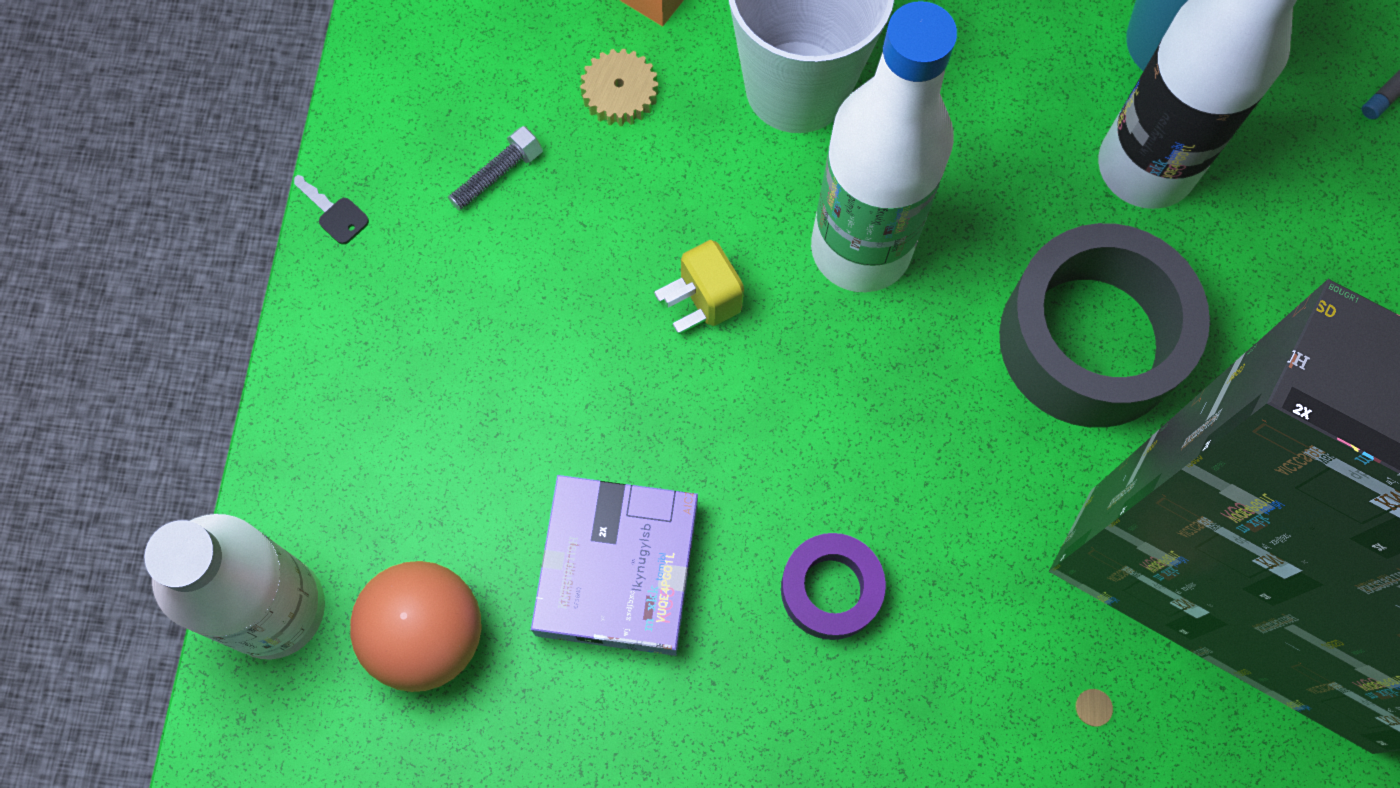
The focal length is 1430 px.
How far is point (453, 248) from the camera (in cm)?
83.8
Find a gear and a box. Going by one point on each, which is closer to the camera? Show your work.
Gear: at (619, 87), depth ≈ 85.8 cm
Box: at (615, 565), depth ≈ 75.5 cm
Compare the depths: 75.5 < 85.8
Answer: box
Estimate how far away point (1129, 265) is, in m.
0.804
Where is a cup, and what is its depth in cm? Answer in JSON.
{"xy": [799, 79], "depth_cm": 78.2}
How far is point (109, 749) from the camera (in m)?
1.591
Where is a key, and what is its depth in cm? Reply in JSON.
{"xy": [336, 214], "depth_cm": 84.1}
